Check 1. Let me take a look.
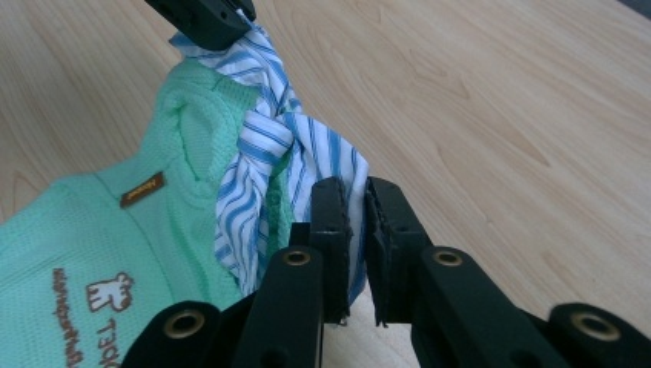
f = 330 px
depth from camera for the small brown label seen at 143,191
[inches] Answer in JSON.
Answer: {"value_in": 8.2}
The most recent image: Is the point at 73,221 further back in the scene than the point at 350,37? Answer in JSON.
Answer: {"value": false}
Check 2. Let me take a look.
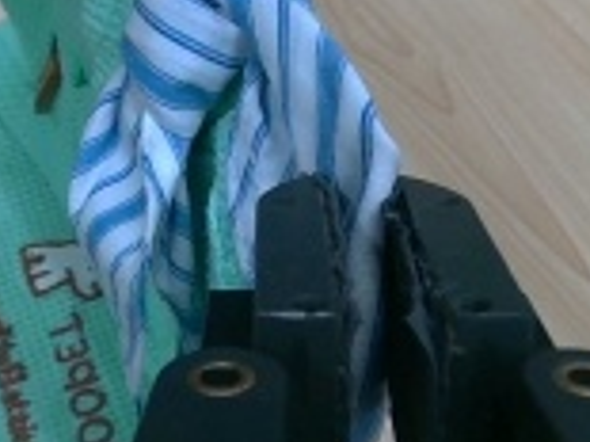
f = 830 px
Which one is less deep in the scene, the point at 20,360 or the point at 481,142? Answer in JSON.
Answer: {"value": "point at 20,360"}
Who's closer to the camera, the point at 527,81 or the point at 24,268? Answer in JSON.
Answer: {"value": "point at 24,268"}
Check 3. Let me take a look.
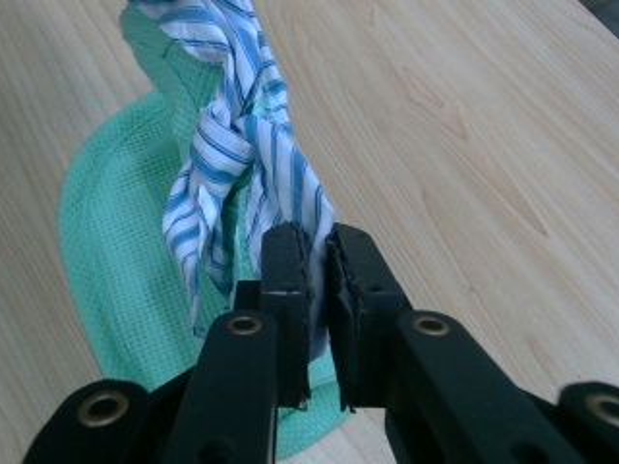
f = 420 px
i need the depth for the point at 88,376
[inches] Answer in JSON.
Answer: {"value_in": 6.3}
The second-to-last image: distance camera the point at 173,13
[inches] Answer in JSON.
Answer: {"value_in": 3.9}
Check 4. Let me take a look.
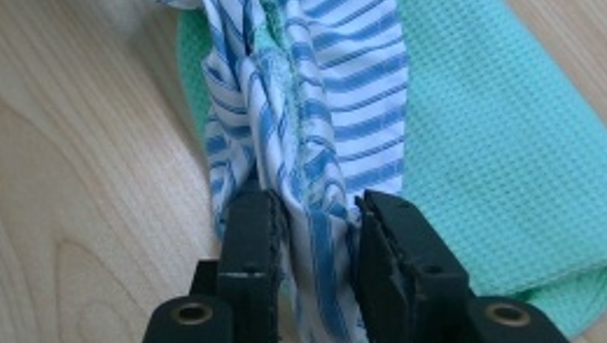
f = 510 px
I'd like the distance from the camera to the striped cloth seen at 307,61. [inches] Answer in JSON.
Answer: {"value_in": 4.6}
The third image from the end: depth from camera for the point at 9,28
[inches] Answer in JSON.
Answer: {"value_in": 10.1}
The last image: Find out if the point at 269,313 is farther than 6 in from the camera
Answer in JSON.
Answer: {"value": false}
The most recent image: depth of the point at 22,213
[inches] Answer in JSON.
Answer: {"value_in": 5.5}
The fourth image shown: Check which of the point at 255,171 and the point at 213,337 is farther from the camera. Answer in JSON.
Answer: {"value": "point at 255,171"}
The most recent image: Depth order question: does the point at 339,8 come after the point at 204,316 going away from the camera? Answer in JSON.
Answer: {"value": true}
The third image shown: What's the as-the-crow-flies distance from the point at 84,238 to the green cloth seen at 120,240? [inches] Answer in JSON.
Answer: {"value_in": 0.6}
